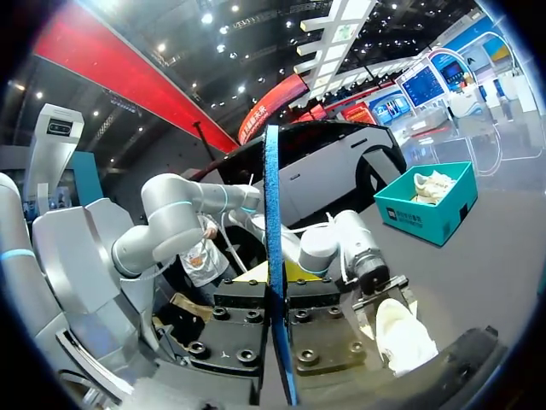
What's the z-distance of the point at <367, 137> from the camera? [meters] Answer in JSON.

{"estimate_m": 2.56}

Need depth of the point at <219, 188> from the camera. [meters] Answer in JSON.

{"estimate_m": 0.55}

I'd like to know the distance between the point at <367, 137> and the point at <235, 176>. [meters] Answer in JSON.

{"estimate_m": 2.22}

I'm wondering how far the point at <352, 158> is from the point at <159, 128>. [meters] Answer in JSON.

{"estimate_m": 6.40}

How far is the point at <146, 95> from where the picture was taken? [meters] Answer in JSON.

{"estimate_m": 3.67}

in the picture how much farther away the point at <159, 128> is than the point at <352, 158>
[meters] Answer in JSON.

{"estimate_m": 2.68}

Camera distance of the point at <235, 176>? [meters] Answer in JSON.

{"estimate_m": 2.76}

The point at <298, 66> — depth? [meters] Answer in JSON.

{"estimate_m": 5.71}

